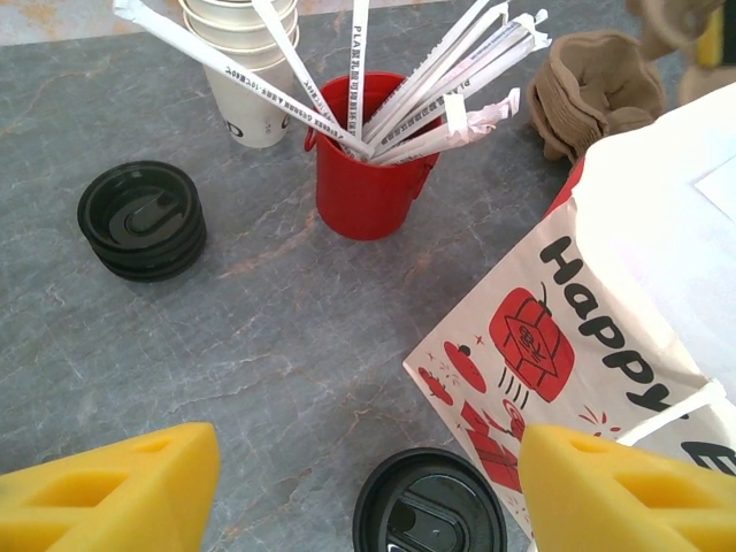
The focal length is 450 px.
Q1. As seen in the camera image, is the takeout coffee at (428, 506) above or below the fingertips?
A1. Below.

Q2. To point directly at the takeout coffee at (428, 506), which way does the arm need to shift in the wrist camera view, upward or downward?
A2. Down.

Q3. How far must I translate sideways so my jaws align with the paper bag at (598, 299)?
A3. Right by 2.9 inches.

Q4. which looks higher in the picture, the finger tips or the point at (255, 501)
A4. The finger tips.

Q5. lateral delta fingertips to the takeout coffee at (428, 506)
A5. Right by 1.3 inches.

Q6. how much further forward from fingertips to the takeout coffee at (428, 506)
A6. About 4.0 inches.

